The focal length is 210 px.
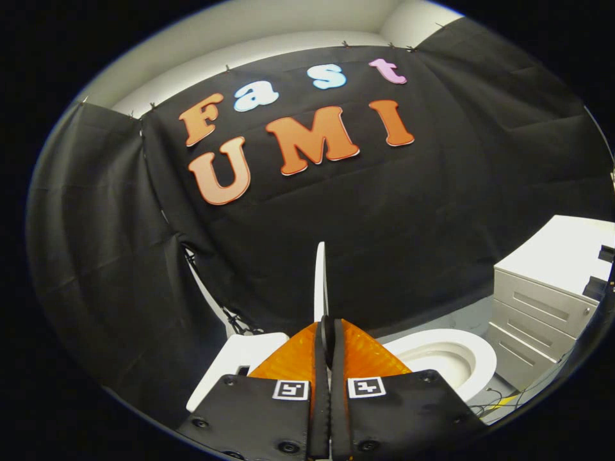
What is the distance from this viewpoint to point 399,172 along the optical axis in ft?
3.07

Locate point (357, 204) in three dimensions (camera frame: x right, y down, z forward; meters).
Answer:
(0.236, -0.145, 0.981)

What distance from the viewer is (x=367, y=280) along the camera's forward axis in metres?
1.07

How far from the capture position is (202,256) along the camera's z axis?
3.820 feet

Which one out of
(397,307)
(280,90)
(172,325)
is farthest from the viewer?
(397,307)

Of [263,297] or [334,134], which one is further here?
[263,297]

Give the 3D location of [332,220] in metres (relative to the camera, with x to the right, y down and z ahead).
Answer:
(0.118, -0.055, 1.007)

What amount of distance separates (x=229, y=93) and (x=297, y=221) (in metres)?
1.01

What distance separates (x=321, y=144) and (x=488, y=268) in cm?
131.8

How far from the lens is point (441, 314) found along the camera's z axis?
106.3 cm

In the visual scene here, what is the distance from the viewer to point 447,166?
2.968 feet

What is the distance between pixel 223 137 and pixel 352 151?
2.229ft

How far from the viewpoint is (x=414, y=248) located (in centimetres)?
100.7

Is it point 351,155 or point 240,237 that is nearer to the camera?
point 351,155

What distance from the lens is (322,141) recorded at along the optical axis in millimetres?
933

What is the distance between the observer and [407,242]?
1.00 meters

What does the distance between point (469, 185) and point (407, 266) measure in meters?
0.65

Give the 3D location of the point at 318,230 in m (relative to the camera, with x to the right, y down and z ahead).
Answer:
(0.051, 0.002, 1.026)

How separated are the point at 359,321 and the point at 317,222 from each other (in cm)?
75.0

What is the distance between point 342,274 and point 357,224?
12.52 inches

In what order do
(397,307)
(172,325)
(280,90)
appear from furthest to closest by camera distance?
(397,307), (280,90), (172,325)

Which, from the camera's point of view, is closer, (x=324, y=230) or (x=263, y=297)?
(x=324, y=230)

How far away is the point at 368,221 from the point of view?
0.99 m
